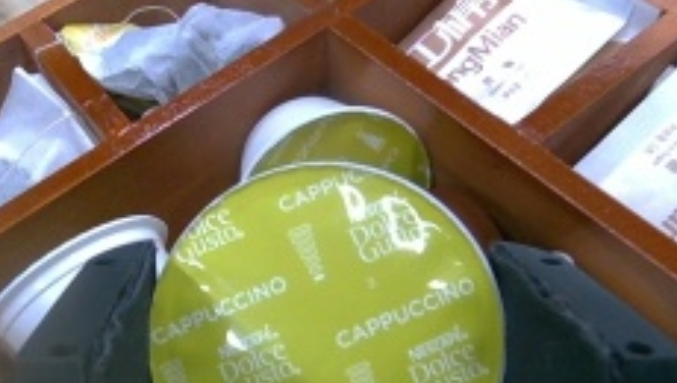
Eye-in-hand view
Q1. Under 0.2 meters from the camera, the green-lidded Cappuccino capsule @ <322, 340>? Yes or no?
A1. Yes

Q2. How far into the scene is the surface at <581, 66>, counting from the camera? Reply in plain English.
A2. From where the picture was taken, the surface at <581, 66> is about 0.176 meters away.

Q3. I want to know how far the surface at <357, 378> is from the camera. Reply in plain English.
A3. Along the camera's viewing axis, the surface at <357, 378> is 0.085 meters out.

Q4. In terms of distance from the camera, by what margin does the surface at <304, 30> exceed the surface at <33, 187>? Reply in plain English.
A4. The additional distance from the camera to the surface at <304, 30>, beyond the surface at <33, 187>, is 0.028 meters.

Q5. What distance separates the surface at <225, 366> from the camera? Reply in plain English.
A5. Judging by eye, the surface at <225, 366> is 0.085 meters from the camera.

Q6. Which is nearer to us in this shot, the surface at <578, 246> or the surface at <560, 337>? Reply in plain English.
A6. Of the two, the surface at <578, 246> and the surface at <560, 337>, the one nearest the camera is the surface at <560, 337>.

